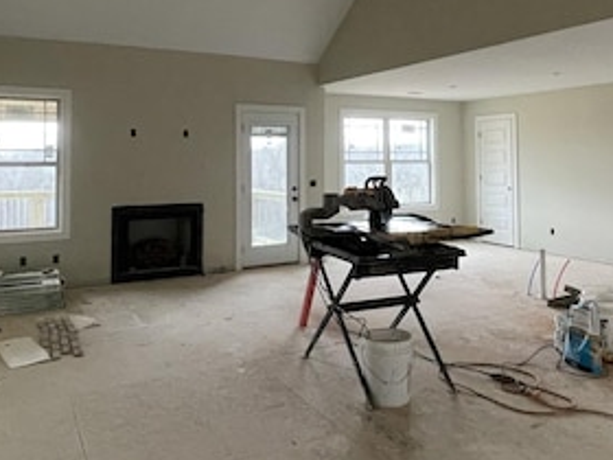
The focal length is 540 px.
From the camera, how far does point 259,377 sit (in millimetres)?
3799

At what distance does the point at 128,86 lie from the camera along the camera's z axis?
20.7ft

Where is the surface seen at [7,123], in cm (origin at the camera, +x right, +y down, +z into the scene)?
(-319, -120, 587)

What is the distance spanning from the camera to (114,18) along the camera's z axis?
5.69 meters

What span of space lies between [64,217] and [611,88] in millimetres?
7051

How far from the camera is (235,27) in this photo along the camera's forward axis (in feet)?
20.1

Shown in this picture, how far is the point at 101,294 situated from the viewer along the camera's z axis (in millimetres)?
6077

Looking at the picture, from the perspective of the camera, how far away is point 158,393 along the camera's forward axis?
3612 millimetres

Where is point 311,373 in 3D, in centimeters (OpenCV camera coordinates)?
(5, 90, 385)

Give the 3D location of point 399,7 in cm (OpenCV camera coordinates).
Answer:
(100, -239, 537)

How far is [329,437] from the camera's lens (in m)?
3.02

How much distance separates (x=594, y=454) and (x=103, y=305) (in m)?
4.44

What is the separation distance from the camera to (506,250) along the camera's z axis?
323 inches

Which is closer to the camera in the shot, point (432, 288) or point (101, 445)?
point (101, 445)

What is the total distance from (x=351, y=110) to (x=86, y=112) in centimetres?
375

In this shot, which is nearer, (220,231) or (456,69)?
(456,69)

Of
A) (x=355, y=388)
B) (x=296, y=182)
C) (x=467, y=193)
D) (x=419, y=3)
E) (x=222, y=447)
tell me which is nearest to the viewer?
(x=222, y=447)

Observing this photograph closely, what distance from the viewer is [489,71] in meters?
5.75

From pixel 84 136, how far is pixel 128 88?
74cm

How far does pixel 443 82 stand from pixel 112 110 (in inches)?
160

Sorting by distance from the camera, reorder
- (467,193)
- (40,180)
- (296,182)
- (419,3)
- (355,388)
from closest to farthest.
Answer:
(355,388) < (419,3) < (40,180) < (296,182) < (467,193)

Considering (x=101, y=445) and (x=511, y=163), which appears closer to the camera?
(x=101, y=445)

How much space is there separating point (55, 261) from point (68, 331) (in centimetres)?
169
